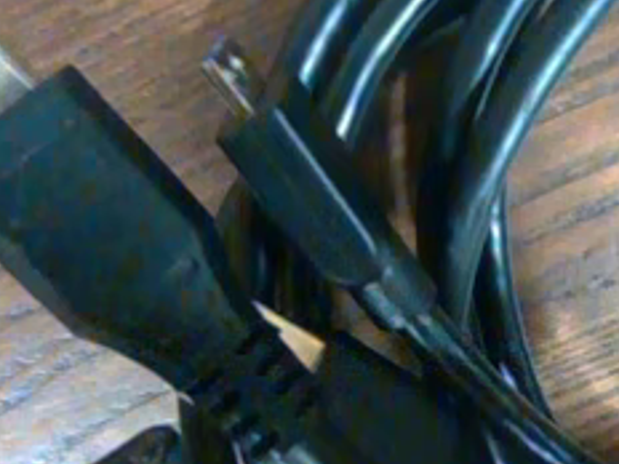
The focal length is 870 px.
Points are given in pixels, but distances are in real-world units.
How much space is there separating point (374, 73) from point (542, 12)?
0.067 feet

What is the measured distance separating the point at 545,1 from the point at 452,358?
4.2cm

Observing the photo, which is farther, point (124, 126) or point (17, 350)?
point (17, 350)

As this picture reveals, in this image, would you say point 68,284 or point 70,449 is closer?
point 68,284

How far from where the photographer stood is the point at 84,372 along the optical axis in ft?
0.408

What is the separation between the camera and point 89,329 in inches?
3.50

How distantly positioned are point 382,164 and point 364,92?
0.015 metres

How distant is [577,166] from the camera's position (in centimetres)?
11.1

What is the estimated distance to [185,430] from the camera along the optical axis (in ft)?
0.359

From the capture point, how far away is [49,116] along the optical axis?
0.085 m

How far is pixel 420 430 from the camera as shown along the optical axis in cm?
10.0

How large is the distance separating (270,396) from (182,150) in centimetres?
3.9

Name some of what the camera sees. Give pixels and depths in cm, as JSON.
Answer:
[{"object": "wide black plug", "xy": [68, 214], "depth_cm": 8.6}, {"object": "thin plug", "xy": [254, 124], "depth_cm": 8.7}]

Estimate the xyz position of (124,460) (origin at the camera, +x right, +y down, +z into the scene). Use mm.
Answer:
(-17, 21, 88)

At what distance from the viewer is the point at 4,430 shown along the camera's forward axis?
12.7cm

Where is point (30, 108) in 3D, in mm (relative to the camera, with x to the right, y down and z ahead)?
(-25, -11, 85)

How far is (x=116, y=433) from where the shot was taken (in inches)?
4.96
